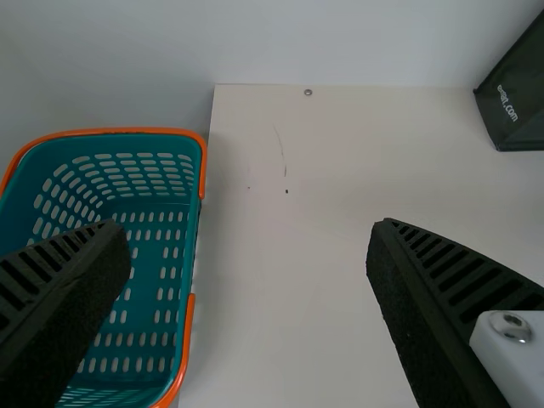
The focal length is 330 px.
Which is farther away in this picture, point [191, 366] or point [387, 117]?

Probably point [387, 117].

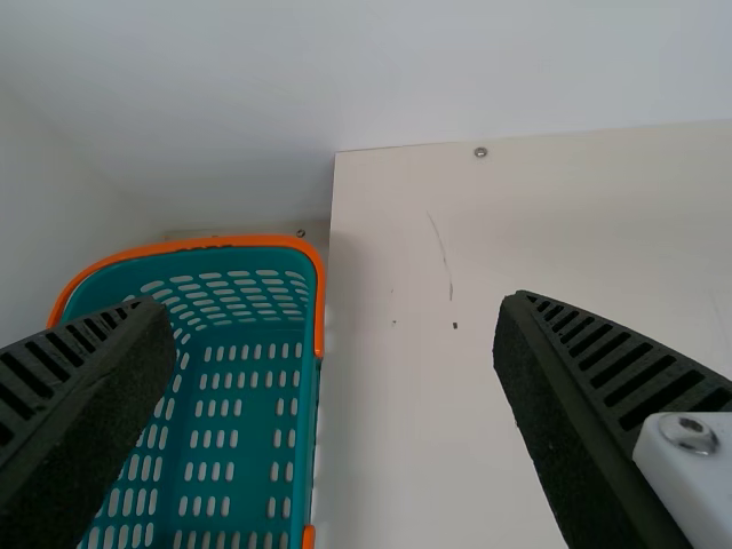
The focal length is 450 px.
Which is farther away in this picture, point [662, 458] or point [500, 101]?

Probably point [500, 101].

